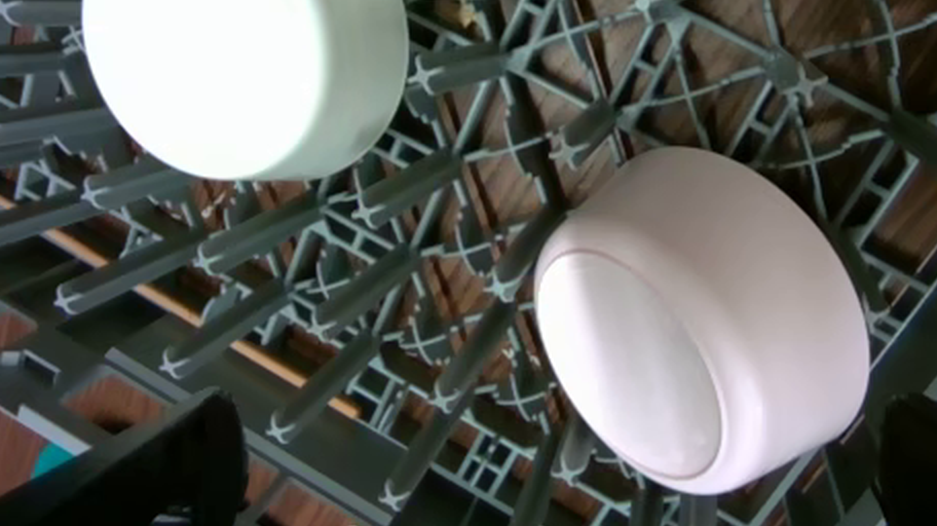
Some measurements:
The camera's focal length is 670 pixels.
Operator: Give me the side offset to the white bowl seen at <703, 327>, measured from the fingertips. I need it in millimeters. Digits only. Positive means left.
Robot: -39
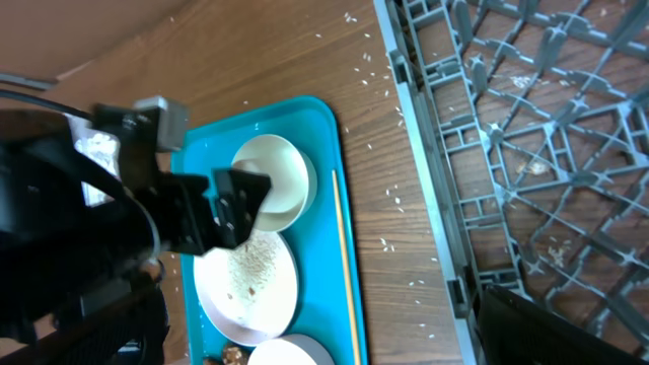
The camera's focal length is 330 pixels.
Operator: Give me the side offset to the wooden stick, measured from the fingertips. I need it in millimeters. Digits only. Count left as positive.
Robot: -17
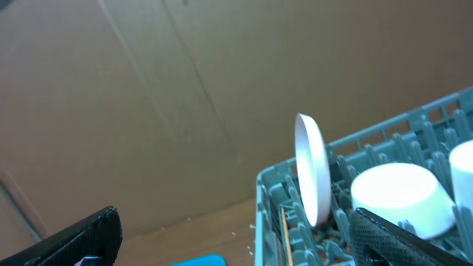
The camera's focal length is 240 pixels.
Operator: Give me the side offset to the white bowl seen at <397, 191>, measured from the fingertips. I need it in millimeters. Digits only. Use signs: + is left.
Robot: -197
